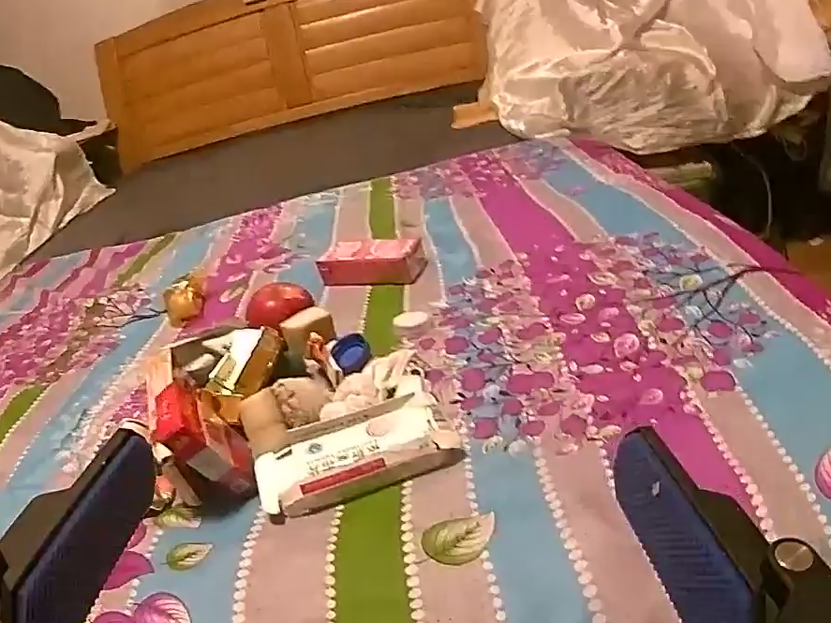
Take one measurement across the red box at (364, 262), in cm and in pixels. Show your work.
Physical size ≈ 14.1 cm
Edges: (317, 264), (426, 260)
Apparent size = √((426 - 317)² + (264 - 260)²) = 109 px
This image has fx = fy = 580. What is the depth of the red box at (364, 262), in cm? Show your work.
Depth = focal length · physical size / apparent size = 580 · 14.1 / 109 = 75.0 cm
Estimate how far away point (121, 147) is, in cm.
204.5
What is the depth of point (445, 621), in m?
0.268
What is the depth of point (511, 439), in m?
0.393
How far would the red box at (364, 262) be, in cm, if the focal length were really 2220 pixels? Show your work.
Depth = focal length · physical size / apparent size = 2220 · 14.1 / 109 = 287.2 cm
